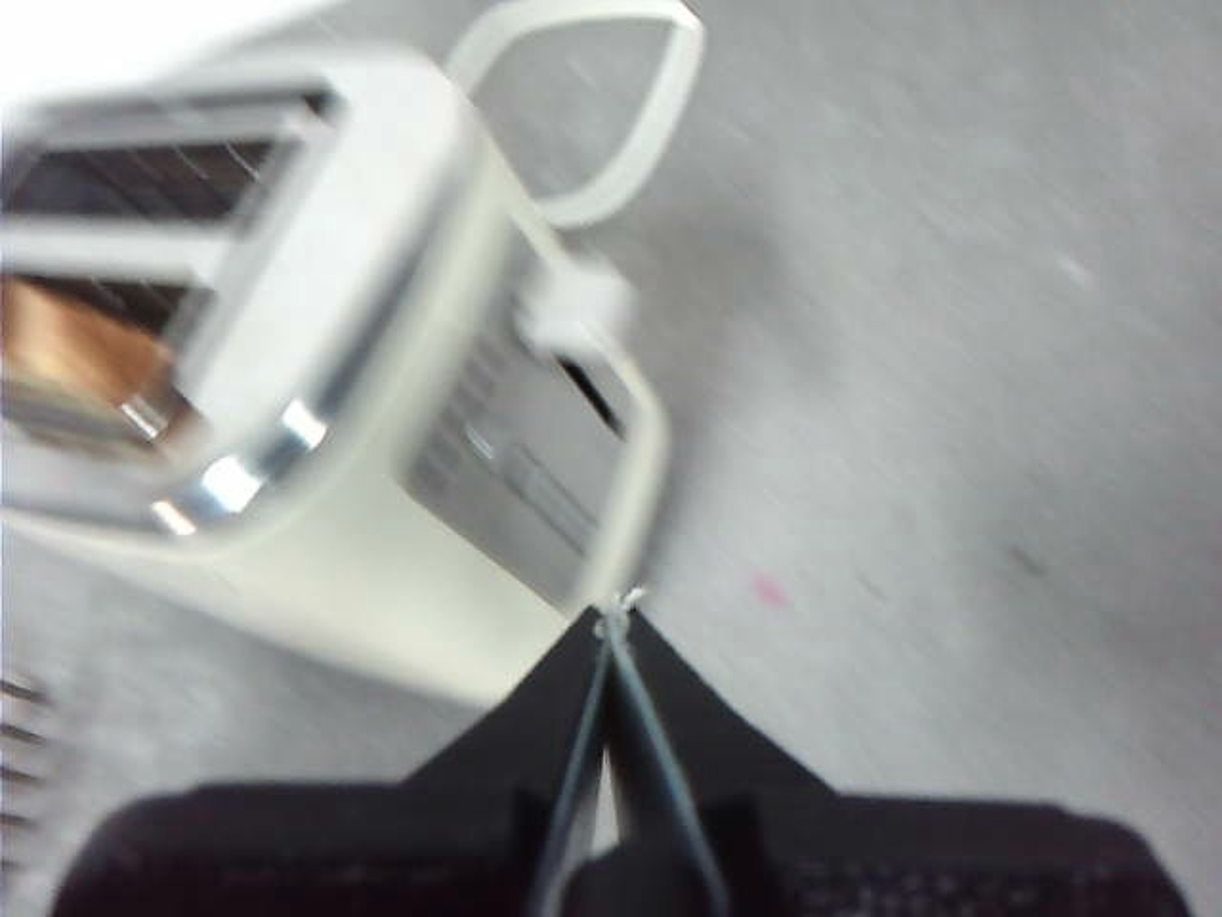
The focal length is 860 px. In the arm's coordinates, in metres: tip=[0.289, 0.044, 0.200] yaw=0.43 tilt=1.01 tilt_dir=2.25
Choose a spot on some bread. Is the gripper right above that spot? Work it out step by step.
Bread: at (77, 352)
Spot straight below the gripper: (828, 835)
Error right in the picture ≈ -0.137 m
Error up in the picture ≈ 0.084 m
Picture right, in the arm's axes = (cos(yaw), sin(yaw)) = (cos(0.43), sin(0.43)) = (0.909, 0.417)
Picture up, in the arm's axes = (-sin(yaw), cos(yaw)) = (-0.417, 0.909)
Move = error right · picture right + error up · picture up = -0.137 · (0.909, 0.417) + 0.084 · (-0.417, 0.909) = (-0.160, 0.019) m
Goal = tip + move = (0.289, 0.044) + (-0.160, 0.019) = (0.129, 0.063) m
Distance to move = √((-0.160)² + 0.019²) = 0.161 m
Lined up (within 0.02 m)? 0.161 ≥ 0.02, so no
